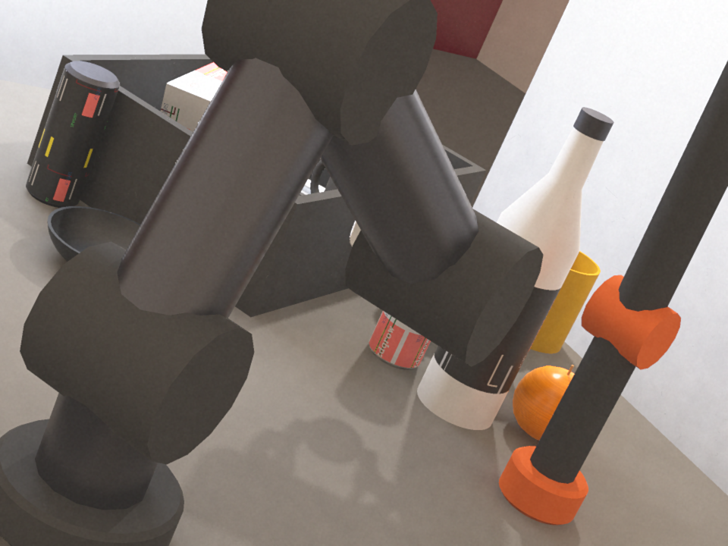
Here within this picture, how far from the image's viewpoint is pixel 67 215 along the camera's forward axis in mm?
1238

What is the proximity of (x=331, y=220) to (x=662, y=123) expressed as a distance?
2.112 feet

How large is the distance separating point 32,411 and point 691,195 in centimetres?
51.1

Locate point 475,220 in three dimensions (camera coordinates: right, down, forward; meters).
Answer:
(0.077, -0.036, 0.943)

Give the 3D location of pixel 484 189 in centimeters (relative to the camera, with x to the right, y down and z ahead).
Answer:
(17.9, -12.3, 202.1)

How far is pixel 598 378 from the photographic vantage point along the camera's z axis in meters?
1.09

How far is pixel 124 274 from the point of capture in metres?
0.81

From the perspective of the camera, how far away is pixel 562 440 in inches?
43.87

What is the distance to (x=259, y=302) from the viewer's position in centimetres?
125.6

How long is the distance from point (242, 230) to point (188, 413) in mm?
116

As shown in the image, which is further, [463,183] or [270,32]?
[463,183]

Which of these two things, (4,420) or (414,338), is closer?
(4,420)

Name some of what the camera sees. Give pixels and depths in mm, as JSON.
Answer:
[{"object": "can", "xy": [72, 134], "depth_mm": 1269}]

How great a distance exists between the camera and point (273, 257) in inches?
48.63

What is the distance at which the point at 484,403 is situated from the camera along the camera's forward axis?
48.06 inches

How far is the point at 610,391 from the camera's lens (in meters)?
1.09

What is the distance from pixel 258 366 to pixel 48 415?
0.781ft

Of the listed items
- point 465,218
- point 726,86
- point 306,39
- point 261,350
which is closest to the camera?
point 306,39
